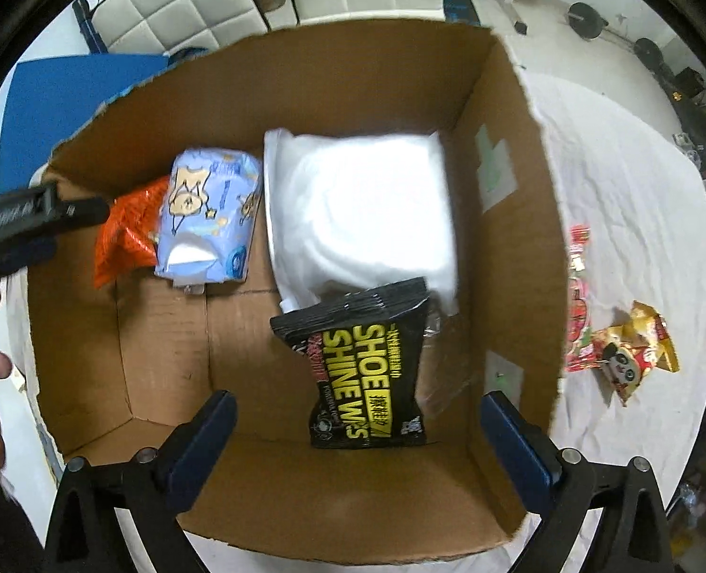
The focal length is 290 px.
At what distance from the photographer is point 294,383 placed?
0.20 meters

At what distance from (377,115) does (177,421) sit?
0.29 metres

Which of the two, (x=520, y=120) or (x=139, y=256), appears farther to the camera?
(x=139, y=256)

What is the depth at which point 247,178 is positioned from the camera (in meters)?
0.18

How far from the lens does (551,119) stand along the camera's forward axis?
182 mm

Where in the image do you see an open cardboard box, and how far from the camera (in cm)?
(511, 129), 10.8 cm

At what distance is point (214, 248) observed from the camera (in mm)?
174

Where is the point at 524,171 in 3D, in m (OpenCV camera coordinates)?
(0.075, -0.052, 0.106)

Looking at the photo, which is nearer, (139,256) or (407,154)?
(407,154)

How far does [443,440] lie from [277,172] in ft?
0.69

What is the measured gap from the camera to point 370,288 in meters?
0.14

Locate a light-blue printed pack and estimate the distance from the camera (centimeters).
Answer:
(208, 215), 17.3 centimeters

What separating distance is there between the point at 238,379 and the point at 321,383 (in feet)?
0.29

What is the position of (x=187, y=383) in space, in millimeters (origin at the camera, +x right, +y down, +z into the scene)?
(-140, 79, 209)

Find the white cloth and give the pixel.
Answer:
(620, 201)

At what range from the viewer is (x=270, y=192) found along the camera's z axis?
16.2cm

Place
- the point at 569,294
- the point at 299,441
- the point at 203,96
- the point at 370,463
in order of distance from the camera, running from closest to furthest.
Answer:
the point at 569,294 < the point at 203,96 < the point at 370,463 < the point at 299,441

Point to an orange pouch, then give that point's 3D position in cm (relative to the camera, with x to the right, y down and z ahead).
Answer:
(128, 234), at (-16.5, -4.2, 16.6)

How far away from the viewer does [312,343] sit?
14.9 cm

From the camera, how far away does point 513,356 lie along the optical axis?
0.12 metres

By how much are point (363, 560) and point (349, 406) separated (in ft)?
0.30
